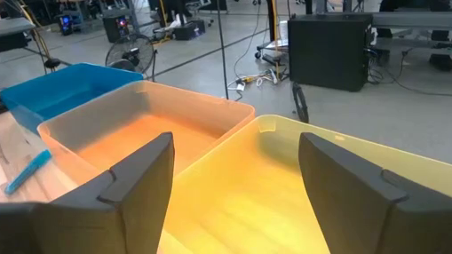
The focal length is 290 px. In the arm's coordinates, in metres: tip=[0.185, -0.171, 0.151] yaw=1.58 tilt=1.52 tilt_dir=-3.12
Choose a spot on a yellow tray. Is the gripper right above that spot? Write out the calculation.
Yellow tray: pixel (241, 210)
Spot straight below the gripper: below the image
Error right in the image ≈ -0.001 m
Error up in the image ≈ 0.135 m
Image right, in the arm's axes = (cos(yaw), sin(yaw)) = (cos(1.58), sin(1.58)) = (-0.009, 1.000)
Image up, in the arm's axes = (-sin(yaw), cos(yaw)) = (-1.000, -0.009)
Move = error right × image right + error up × image up = -0.001 × (-0.009, 1.000) + 0.135 × (-1.000, -0.009) = (-0.135, -0.002) m
New position = tip + move = (0.185, -0.171) + (-0.135, -0.002) = (0.050, -0.173) m
Distance to move = √((-0.135)² + (-0.002)²) = 0.135 m
Lined up (within 0.02 m)? 0.135 ≥ 0.02, so no
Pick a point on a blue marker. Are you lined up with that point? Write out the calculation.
Blue marker: pixel (39, 161)
Spot straight below the gripper: below the image
Error right in the image ≈ -0.294 m
Error up in the image ≈ 0.263 m
Image right, in the arm's axes = (cos(yaw), sin(yaw)) = (cos(1.58), sin(1.58)) = (-0.009, 1.000)
Image up, in the arm's axes = (-sin(yaw), cos(yaw)) = (-1.000, -0.009)
Move = error right × image right + error up × image up = -0.294 × (-0.009, 1.000) + 0.263 × (-1.000, -0.009) = (-0.260, -0.296) m
New position = tip + move = (0.185, -0.171) + (-0.260, -0.296) = (-0.075, -0.467) m
Distance to move = √((-0.260)² + (-0.296)²) = 0.394 m
Lined up (within 0.02 m)? 0.394 ≥ 0.02, so no
